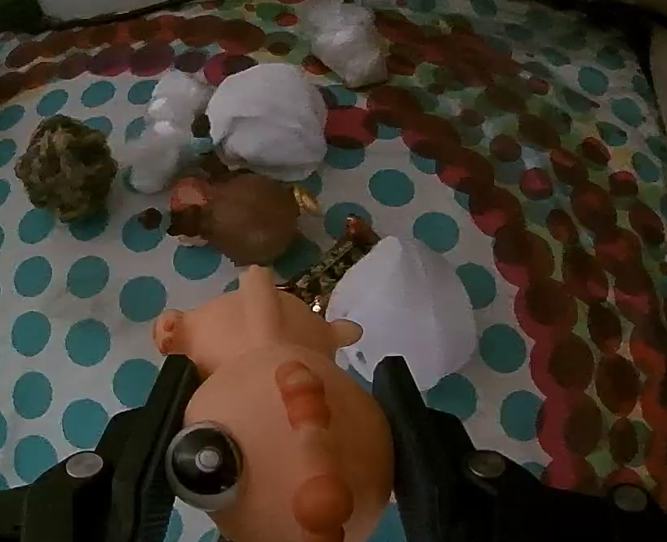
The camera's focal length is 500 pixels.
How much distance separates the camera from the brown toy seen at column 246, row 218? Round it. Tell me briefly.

Its depth is about 22 centimetres.

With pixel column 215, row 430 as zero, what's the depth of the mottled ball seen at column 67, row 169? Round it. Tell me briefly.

Roughly 13 centimetres.

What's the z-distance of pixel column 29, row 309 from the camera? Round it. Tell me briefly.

I'd say 23 centimetres.

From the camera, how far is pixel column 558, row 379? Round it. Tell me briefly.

It's 22 centimetres away.

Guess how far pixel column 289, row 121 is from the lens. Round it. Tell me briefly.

Somewhere near 23 centimetres.

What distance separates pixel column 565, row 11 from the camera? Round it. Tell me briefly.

35 centimetres.

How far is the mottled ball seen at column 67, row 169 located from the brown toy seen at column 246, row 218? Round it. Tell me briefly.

Roughly 9 centimetres in a straight line.

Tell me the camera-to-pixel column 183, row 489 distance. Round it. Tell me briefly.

The camera is 8 centimetres from pixel column 183, row 489.

